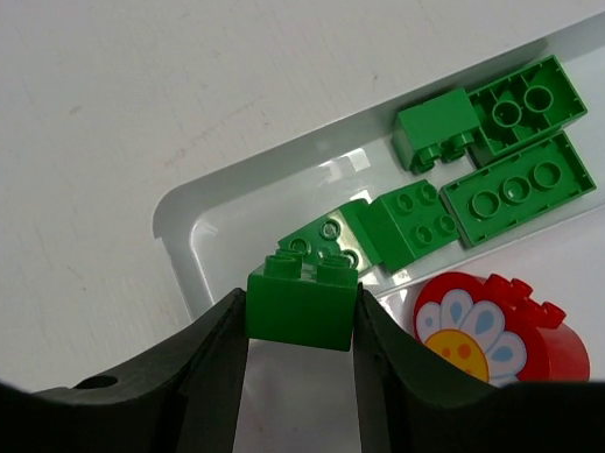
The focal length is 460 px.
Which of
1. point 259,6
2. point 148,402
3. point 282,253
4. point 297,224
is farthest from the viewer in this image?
point 259,6

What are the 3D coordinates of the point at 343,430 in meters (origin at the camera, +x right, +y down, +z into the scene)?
(0.019, 0.096, 0.209)

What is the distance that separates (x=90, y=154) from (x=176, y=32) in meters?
0.082

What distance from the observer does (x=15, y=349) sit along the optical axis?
0.237 metres

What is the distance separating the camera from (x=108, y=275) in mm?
238

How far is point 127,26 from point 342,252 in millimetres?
179

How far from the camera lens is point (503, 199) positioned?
8.36 inches

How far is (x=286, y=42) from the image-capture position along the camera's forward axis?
25.1 cm

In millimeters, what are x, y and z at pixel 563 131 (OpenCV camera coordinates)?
(121, -44, 208)

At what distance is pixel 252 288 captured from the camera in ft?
0.439

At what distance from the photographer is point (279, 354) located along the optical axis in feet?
0.715

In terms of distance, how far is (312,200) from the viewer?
0.755ft

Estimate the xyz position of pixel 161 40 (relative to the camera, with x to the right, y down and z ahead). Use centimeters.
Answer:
(-7.8, -10.3, 25.9)

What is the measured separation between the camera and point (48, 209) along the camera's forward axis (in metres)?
0.249

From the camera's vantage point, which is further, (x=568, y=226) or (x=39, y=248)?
(x=39, y=248)

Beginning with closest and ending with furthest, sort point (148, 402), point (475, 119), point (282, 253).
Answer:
point (148, 402)
point (282, 253)
point (475, 119)

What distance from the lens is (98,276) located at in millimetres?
239

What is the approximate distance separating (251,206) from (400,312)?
0.297 feet

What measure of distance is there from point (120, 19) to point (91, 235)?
0.405 feet

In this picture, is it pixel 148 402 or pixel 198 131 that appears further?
pixel 198 131

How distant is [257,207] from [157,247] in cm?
5.6

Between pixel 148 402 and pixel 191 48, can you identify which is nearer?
pixel 148 402

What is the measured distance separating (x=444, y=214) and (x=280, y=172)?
0.081 metres
